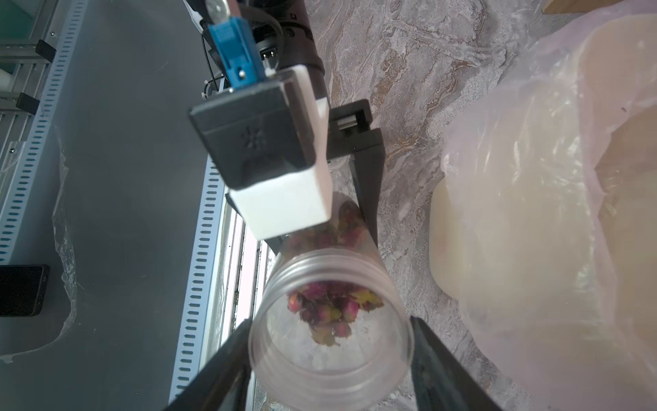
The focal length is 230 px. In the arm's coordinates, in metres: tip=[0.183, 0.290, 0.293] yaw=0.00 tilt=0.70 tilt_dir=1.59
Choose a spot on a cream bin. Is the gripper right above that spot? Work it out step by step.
Cream bin: at (498, 248)
Going straight down, the gripper lands at: (332, 280)
Error right in the image ≈ 0.114 m
Error up in the image ≈ 0.036 m
Image right, in the arm's axes = (cos(yaw), sin(yaw)) = (cos(0.00), sin(0.00)) = (1.000, 0.000)
Image up, in the arm's axes = (-sin(yaw), cos(yaw)) = (0.000, 1.000)
Move = error right · image right + error up · image up = 0.114 · (1.000, 0.000) + 0.036 · (0.000, 1.000) = (0.114, 0.036) m
Goal = tip + move = (0.183, 0.290) + (0.114, 0.036) = (0.297, 0.326) m
Length of the move = √(0.114² + 0.036²) = 0.120 m
Lined up (within 0.02 m)? 0.120 ≥ 0.02, so no
